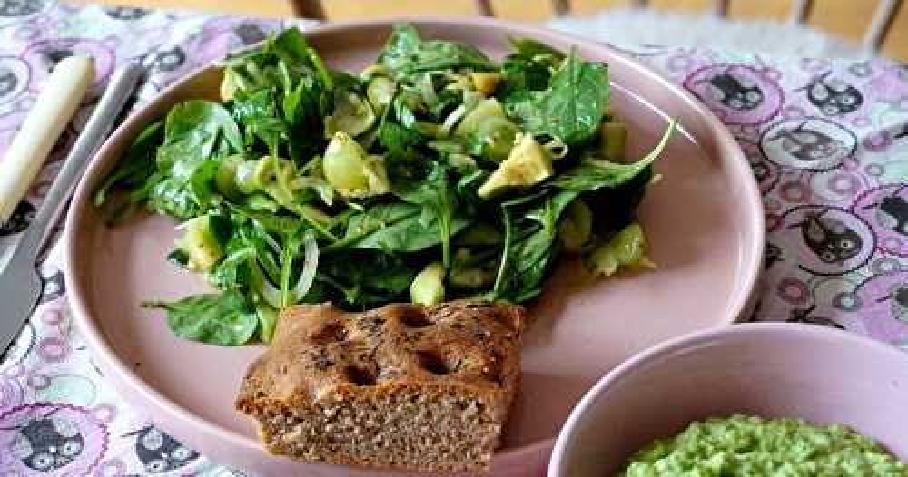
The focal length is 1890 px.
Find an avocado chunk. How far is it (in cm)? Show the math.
Pixel: (520, 167)
Edge pixels: (480, 196), (547, 151)
Size in pixels = √((547 − 480)² + (196 − 151)²) = 81 px
Physical size ≈ 2.9 cm
Distance from the camera = focal length × physical size ÷ size in pixels = 1890 × 2.9 ÷ 81 = 67.7 cm
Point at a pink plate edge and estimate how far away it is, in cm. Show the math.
Pixel: (206, 428)
Edge pixels: (75, 303), (740, 151)
Size in pixels = √((740 − 75)² + (303 − 151)²) = 682 px
Physical size ≈ 23.5 cm
Distance from the camera = focal length × physical size ÷ size in pixels = 1890 × 23.5 ÷ 682 = 65.1 cm
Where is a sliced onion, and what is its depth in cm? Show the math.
Pixel: (307, 267)
Edge pixels: (300, 300), (311, 231)
Size in pixels = √((311 − 300)² + (300 − 231)²) = 70 px
Physical size ≈ 2.5 cm
Distance from the camera = focal length × physical size ÷ size in pixels = 1890 × 2.5 ÷ 70 = 67.5 cm
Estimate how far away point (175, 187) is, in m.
0.714
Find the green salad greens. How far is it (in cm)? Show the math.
Pixel: (384, 178)
Edge pixels: (100, 205), (667, 140)
Size in pixels = √((667 − 100)² + (205 − 140)²) = 571 px
Physical size ≈ 20.9 cm
Distance from the camera = focal length × physical size ÷ size in pixels = 1890 × 20.9 ÷ 571 = 69.2 cm
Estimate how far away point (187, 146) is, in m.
0.724
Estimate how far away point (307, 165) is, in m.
0.697
